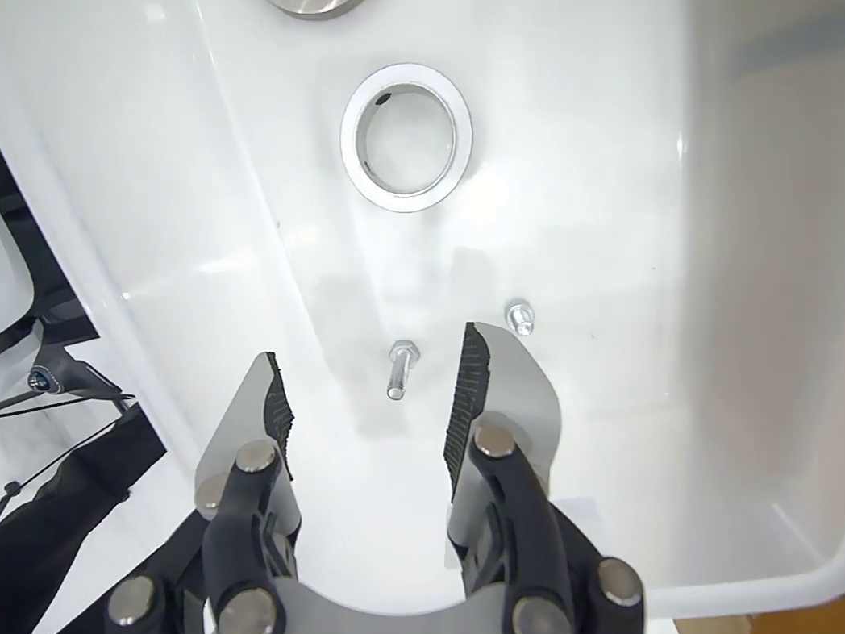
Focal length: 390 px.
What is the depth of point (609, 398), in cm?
18.5
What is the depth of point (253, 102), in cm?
15.5
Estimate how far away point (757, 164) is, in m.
0.11
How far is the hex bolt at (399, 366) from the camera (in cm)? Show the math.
Physical size ≈ 3.0 cm
Edge pixels: (387, 396), (410, 340)
Size in pixels = √((410 - 387)² + (396 - 340)²) = 61 px
Distance = focal length · physical size / size in pixels = 390 · 3.0 / 61 = 19.2 cm
